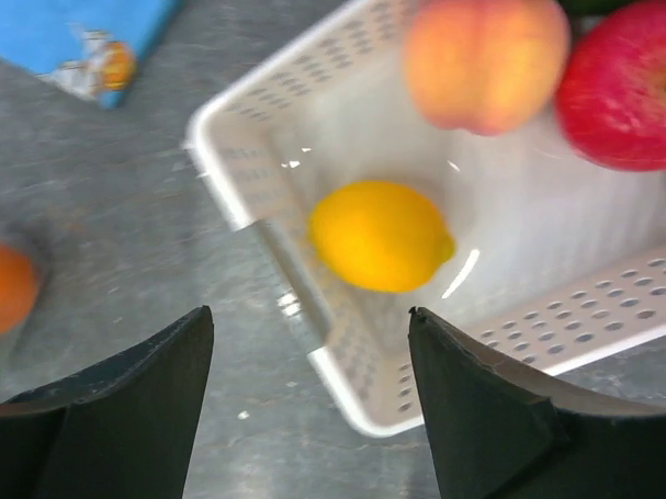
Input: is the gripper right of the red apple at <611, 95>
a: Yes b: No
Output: b
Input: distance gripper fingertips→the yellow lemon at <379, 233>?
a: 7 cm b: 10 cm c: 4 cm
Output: b
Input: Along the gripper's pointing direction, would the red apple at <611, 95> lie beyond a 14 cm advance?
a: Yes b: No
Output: b
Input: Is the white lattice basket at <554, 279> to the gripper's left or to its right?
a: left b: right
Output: b
